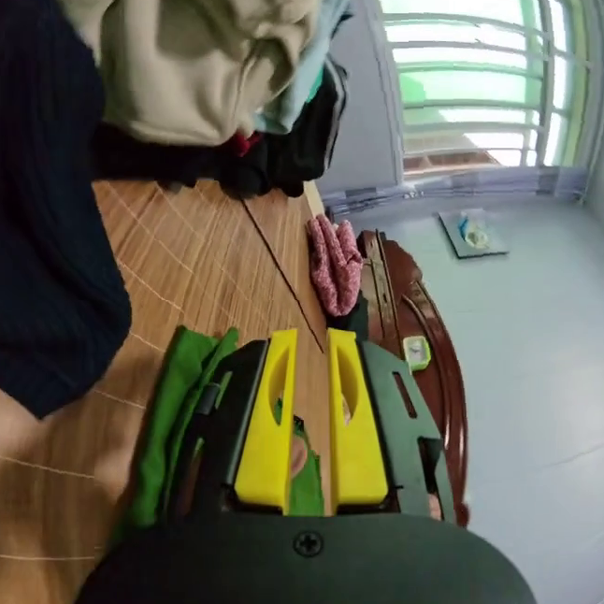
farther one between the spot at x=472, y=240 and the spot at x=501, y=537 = spot at x=472, y=240
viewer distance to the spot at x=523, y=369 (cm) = 119.4
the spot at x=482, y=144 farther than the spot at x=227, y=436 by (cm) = 188.2
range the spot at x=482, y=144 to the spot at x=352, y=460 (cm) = 300.5
